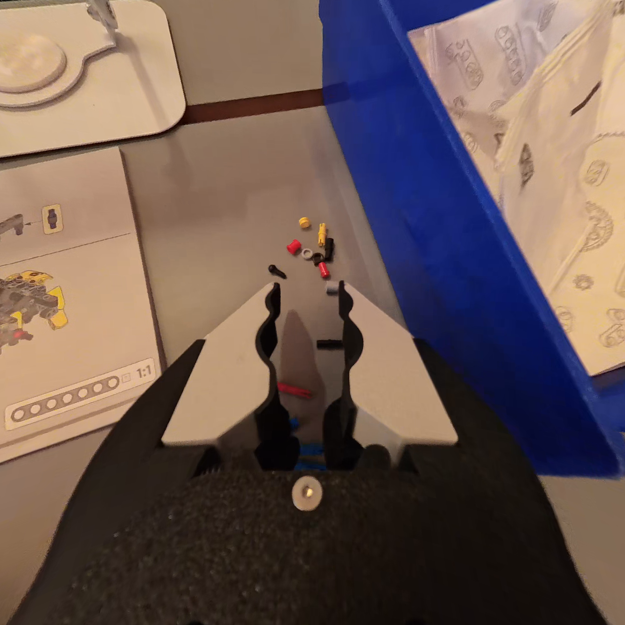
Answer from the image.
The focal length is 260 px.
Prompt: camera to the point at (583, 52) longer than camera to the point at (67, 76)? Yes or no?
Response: no

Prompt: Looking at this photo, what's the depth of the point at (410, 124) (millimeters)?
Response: approx. 104 millimeters

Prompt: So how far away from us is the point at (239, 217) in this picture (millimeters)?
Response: approx. 188 millimeters

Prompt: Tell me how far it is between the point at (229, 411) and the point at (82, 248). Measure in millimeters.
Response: approx. 179 millimeters

